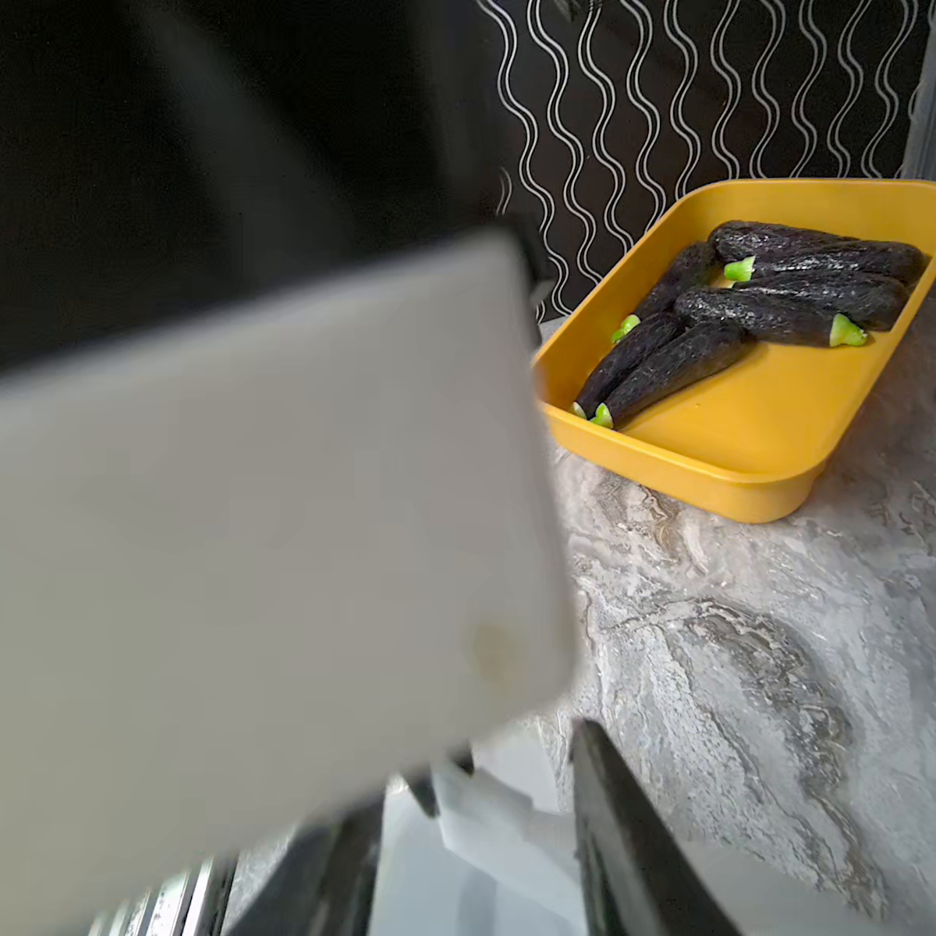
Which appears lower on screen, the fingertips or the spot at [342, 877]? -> the spot at [342, 877]
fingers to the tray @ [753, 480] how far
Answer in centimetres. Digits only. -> 30.5
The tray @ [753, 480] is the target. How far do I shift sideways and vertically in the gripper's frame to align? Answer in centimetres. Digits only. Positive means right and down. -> [17.5, 7.6]
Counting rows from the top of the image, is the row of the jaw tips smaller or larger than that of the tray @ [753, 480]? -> larger
